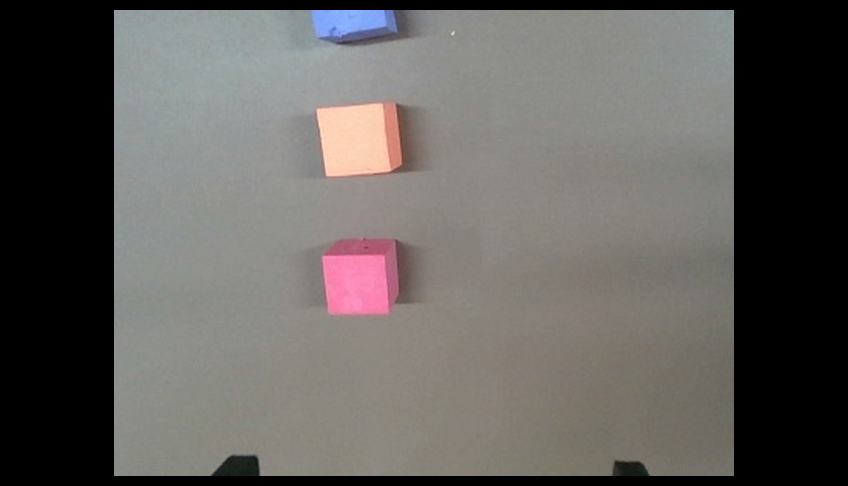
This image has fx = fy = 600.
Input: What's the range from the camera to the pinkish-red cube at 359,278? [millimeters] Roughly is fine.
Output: approximately 566 millimetres
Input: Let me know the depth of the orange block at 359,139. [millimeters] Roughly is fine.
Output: approximately 530 millimetres
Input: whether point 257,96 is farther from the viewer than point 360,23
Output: yes
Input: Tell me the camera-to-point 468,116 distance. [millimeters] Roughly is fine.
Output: approximately 576 millimetres
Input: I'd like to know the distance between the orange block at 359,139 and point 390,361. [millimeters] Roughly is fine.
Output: approximately 248 millimetres
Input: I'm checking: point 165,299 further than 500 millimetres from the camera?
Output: yes
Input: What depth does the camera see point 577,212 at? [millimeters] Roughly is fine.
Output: approximately 585 millimetres
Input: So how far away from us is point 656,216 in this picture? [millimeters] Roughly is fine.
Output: approximately 576 millimetres
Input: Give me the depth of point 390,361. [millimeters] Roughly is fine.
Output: approximately 647 millimetres
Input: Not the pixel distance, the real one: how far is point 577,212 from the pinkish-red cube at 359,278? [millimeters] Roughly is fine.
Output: approximately 223 millimetres
